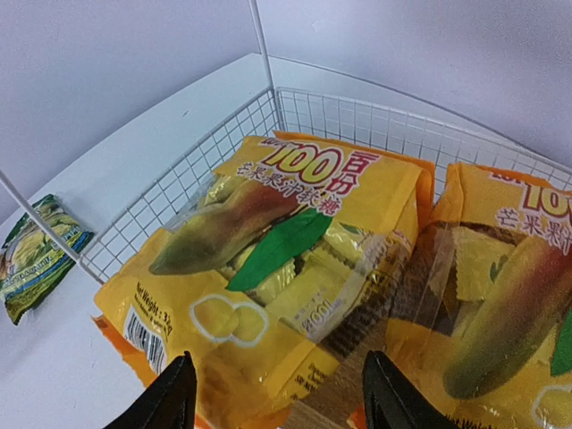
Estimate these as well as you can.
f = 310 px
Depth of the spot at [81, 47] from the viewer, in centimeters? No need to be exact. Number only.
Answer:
34
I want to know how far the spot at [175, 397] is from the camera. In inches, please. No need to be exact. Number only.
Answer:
3
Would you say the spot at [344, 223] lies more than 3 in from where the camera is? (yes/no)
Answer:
yes
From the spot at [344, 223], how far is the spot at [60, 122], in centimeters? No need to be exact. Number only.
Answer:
46
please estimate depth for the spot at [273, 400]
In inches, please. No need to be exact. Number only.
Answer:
4
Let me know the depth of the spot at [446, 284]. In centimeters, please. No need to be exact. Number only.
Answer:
11
